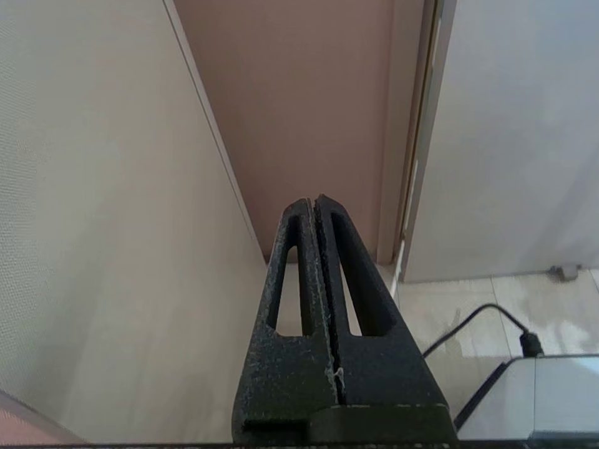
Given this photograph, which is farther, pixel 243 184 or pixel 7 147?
pixel 243 184

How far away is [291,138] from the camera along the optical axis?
67.0cm

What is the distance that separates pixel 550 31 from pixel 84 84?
459 mm

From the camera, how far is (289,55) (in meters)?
0.557

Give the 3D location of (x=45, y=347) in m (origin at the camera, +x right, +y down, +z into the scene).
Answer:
(-0.141, 0.068, 0.216)

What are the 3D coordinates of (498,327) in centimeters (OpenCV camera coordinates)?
(37.0, 19.2, 77.7)

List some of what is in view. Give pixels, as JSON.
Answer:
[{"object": "black cable", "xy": [450, 336]}]

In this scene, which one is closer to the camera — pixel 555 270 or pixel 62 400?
pixel 62 400

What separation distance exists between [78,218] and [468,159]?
20.43 inches

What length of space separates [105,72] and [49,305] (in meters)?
0.171

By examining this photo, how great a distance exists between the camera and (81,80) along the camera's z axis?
260 mm

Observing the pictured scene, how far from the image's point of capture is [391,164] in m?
0.660

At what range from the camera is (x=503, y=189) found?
2.117 ft

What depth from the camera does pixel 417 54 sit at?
0.523m

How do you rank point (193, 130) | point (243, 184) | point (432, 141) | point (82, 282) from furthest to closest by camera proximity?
1. point (243, 184)
2. point (432, 141)
3. point (193, 130)
4. point (82, 282)

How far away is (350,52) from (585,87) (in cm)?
28.2

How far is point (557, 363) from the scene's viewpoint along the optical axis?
525 millimetres

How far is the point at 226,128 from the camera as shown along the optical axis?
2.188 feet
